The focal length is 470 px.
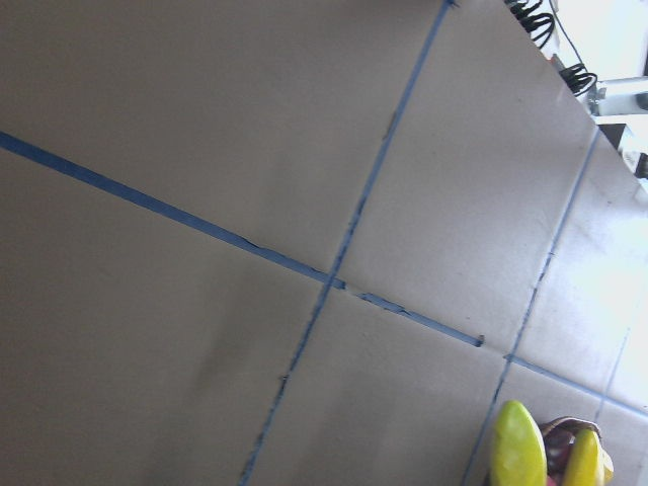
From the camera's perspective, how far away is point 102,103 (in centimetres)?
34.3

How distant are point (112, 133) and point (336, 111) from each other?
203 mm

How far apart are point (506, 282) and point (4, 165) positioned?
0.575m

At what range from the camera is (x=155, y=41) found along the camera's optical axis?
356 millimetres

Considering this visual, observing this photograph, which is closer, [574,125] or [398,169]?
[398,169]

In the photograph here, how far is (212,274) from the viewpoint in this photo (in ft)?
1.338

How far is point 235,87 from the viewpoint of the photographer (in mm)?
395

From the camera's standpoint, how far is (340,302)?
48.9cm

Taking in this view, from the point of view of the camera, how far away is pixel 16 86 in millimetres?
313

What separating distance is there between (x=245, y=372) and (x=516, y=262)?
1.332ft

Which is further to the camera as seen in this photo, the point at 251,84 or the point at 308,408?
the point at 308,408

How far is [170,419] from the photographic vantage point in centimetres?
40.6

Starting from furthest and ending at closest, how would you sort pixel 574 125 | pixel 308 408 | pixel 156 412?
pixel 574 125 → pixel 308 408 → pixel 156 412

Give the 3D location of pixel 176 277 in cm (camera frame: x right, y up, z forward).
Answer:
(-12.3, -2.7, 39.1)

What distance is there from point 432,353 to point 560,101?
0.385 metres

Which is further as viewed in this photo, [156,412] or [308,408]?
[308,408]

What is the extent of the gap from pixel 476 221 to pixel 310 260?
0.243 metres

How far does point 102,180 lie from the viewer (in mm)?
350

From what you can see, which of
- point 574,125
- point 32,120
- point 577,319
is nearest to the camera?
point 32,120

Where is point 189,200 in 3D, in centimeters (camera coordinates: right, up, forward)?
(-11.1, 3.7, 38.8)

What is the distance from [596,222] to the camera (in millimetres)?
744

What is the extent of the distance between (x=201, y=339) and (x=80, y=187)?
0.159 meters

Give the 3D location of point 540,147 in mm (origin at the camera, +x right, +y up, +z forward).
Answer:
(290, 132, 633)
